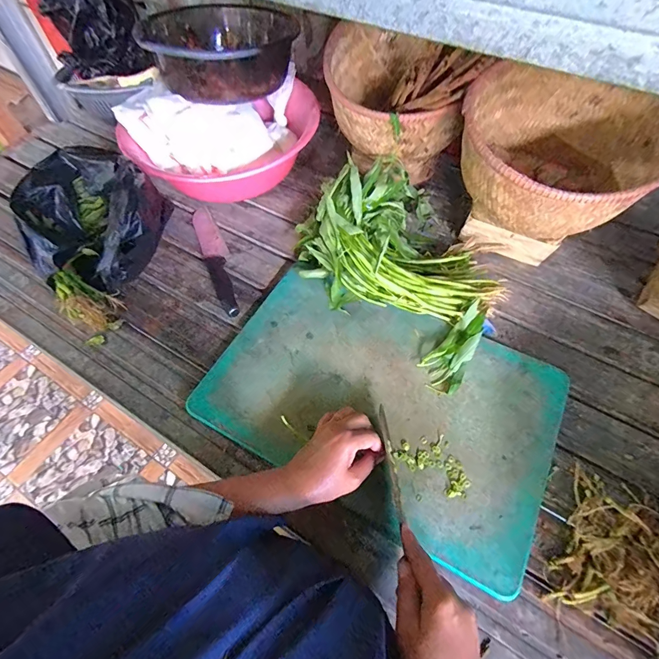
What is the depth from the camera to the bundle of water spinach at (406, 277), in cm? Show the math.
Edges: (321, 189), (474, 353)
Real size across the view ≈ 34.0 cm
Apparent size = √((474 − 321)² + (353 − 189)²) = 224 px
Focal length ≈ 380 px
Distance = focal length × real size / apparent size = 380 × 34.0 / 224 = 57.7 cm
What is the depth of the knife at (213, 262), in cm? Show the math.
Edges: (199, 208), (236, 316)
Real size across the view ≈ 19.6 cm
Apparent size = √((236 − 199)² + (316 − 208)²) = 114 px
Distance = focal length × real size / apparent size = 380 × 19.6 / 114 = 65.3 cm
